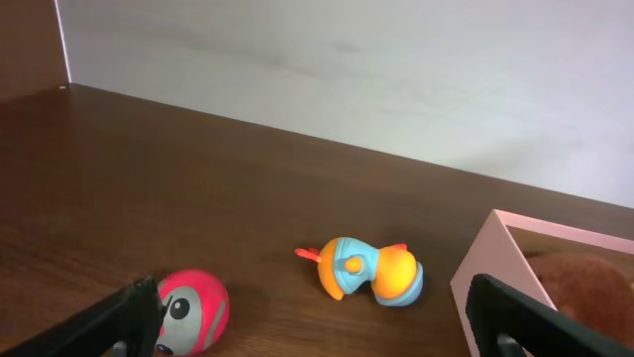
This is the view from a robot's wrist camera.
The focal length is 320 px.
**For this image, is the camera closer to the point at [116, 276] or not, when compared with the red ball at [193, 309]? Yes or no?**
No

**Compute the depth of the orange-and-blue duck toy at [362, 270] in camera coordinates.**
Approx. 282 mm

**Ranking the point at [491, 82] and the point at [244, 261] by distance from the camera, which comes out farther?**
The point at [491, 82]

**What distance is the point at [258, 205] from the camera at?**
Approx. 408 mm

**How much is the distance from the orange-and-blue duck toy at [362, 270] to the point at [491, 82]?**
Approx. 434 mm

